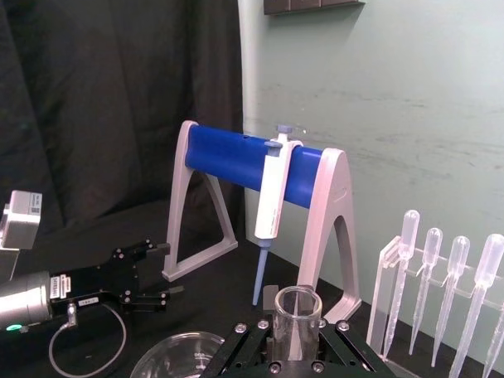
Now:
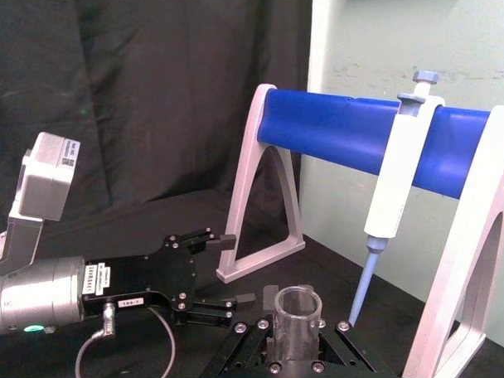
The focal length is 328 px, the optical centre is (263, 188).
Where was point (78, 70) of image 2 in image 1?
[24, 107]
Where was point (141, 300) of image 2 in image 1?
[96, 299]
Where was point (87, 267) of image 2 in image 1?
[52, 278]
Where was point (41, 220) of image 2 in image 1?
[18, 249]
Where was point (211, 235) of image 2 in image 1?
[150, 245]
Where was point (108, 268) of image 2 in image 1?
[68, 278]
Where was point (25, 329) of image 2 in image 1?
[7, 328]
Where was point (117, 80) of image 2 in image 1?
[62, 113]
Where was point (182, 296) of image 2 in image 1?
[127, 292]
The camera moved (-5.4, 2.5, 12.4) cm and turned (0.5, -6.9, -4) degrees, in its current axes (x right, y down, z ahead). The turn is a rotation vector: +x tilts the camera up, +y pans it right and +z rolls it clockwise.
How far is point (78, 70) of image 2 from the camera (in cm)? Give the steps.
In image 1: (24, 107)
Lens distortion: small
Corrected for the turn = (24, 107) rotated by (-0.5, 6.9, 4) degrees = (86, 102)
Parallax in y = 102 - 70 = 32 px
Pixels from centre = 102 - 188 = -86 px
Depth = (focal length * move down - pixels from centre * move ahead) / parallax = (328 * 2.5 - (-86) * 12.4) / 32 = (820 - (-1066.4)) / 32 = 1886.4 / 32 = 59.0 cm
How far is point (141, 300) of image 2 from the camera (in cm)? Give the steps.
In image 1: (96, 299)
Lens distortion: small
Corrected for the turn = (96, 299) rotated by (-0.5, 6.9, 4) degrees = (136, 286)
Parallax in y = 286 - 300 = -14 px
Pixels from centre = 286 - 188 = 98 px
Depth = (focal length * move down - pixels from centre * move ahead) / parallax = (328 * 2.5 - 98 * 12.4) / (-14) = (820 - 1215.2) / (-14) = -395.2 / (-14) = 28.2 cm
